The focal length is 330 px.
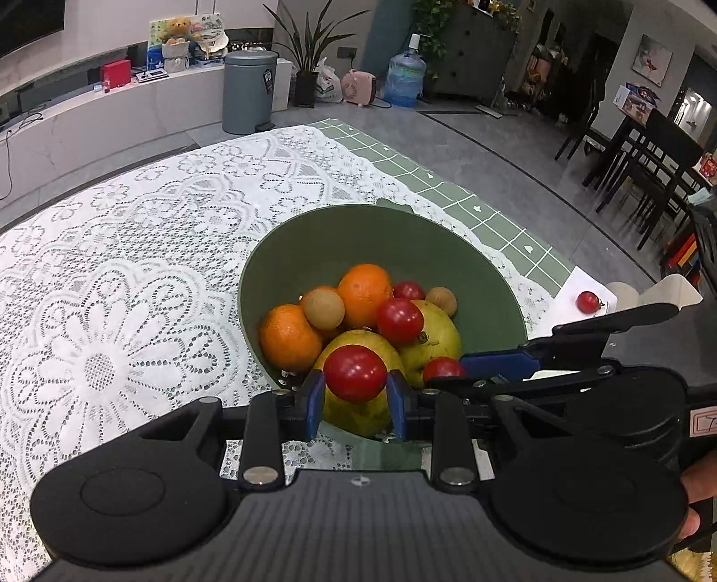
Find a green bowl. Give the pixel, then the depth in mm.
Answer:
(439,242), 280 mm

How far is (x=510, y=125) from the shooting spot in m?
2.657

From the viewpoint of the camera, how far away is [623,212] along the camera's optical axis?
2079 millimetres

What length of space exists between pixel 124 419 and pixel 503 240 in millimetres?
486

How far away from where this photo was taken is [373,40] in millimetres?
1904

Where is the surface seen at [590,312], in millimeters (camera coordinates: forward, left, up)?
(367, -305, -18)

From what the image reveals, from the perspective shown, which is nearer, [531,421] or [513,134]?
[531,421]

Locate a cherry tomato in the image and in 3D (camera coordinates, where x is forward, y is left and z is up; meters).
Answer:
[355,374], at (0.147, 0.002, -0.034)

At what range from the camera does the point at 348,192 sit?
1.403 feet

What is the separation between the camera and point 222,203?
0.368 metres

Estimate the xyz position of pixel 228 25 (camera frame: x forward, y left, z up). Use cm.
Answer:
(125.9, 71.7, 149.4)

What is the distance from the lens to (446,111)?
2355mm

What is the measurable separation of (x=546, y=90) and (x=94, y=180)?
17.319 ft

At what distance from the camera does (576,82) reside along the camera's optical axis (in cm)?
340.5

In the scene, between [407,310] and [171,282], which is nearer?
[407,310]

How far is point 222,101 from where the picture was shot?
4.387 feet

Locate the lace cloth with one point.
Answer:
(112, 269)

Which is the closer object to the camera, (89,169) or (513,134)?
(89,169)

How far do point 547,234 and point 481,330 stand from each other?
1.398 metres

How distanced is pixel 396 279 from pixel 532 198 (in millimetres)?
1661
